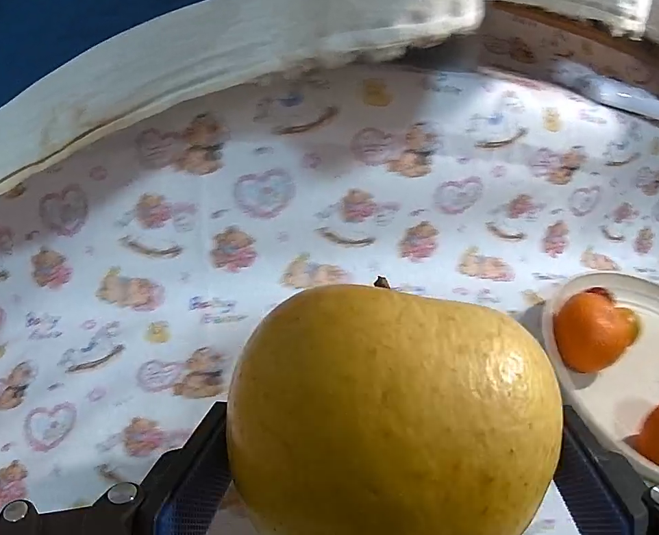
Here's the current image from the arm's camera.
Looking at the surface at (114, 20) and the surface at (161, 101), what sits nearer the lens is the surface at (114, 20).
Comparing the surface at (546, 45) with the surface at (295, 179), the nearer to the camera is the surface at (295, 179).
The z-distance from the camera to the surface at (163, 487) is 73 mm.
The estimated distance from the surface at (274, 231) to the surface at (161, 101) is 117 mm.
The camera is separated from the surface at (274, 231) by 271 mm.
